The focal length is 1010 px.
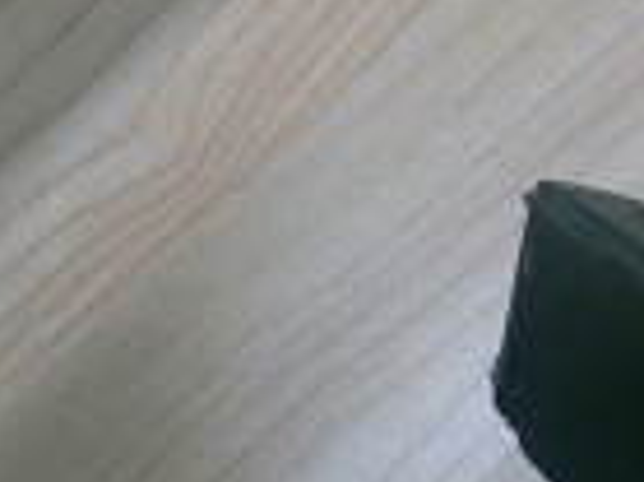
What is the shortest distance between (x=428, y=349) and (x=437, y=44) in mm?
51

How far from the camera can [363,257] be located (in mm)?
168

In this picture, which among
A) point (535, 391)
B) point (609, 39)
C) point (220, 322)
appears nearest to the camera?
point (535, 391)

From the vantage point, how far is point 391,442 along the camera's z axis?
6.46 inches

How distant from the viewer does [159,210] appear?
161 millimetres

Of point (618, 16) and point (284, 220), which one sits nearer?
point (284, 220)

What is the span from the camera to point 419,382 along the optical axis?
16.7cm

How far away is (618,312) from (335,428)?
0.075 meters

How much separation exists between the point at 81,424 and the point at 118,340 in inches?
0.56

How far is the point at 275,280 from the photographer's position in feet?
0.538

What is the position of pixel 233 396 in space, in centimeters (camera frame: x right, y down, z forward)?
(-1.4, 2.4, 15.9)

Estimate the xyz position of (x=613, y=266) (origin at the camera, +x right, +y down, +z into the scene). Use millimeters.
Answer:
(24, 2, 95)

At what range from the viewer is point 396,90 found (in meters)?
0.175

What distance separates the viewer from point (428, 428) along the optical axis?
0.166 m

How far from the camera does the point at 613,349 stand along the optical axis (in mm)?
96

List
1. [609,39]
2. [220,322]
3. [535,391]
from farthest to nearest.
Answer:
1. [609,39]
2. [220,322]
3. [535,391]

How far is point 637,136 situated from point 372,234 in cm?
4.8

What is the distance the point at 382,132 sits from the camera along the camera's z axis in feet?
0.569

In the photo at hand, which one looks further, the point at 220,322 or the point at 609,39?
the point at 609,39

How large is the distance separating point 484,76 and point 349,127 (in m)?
0.025

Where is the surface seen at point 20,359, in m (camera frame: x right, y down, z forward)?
(-0.046, 0.018, 0.151)

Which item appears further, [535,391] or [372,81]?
[372,81]

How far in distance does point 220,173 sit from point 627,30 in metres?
0.075
